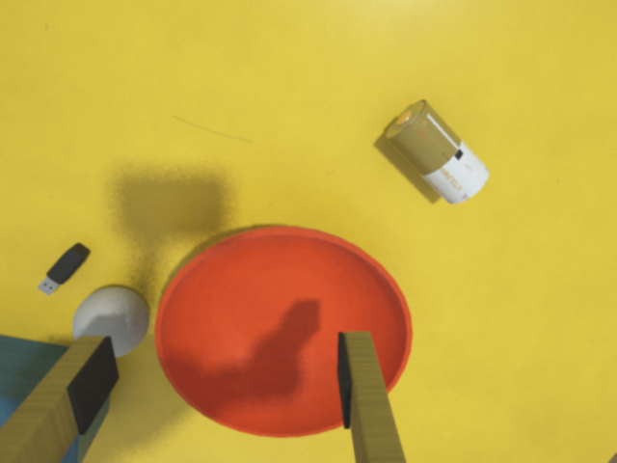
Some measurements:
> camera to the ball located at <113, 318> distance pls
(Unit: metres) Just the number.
0.214
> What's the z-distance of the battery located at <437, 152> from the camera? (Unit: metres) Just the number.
0.192
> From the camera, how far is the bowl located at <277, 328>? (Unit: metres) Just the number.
0.256
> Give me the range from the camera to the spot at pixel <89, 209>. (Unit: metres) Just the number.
0.224
